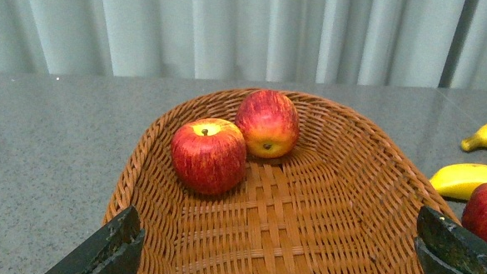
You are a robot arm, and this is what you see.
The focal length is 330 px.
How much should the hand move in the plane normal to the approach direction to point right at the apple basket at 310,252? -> 4.5 centimetres to the right, 14.1 centimetres down
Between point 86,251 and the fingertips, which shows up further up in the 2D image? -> the fingertips
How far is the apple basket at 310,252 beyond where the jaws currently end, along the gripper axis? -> 10.8 centimetres
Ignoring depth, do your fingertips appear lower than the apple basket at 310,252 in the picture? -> no
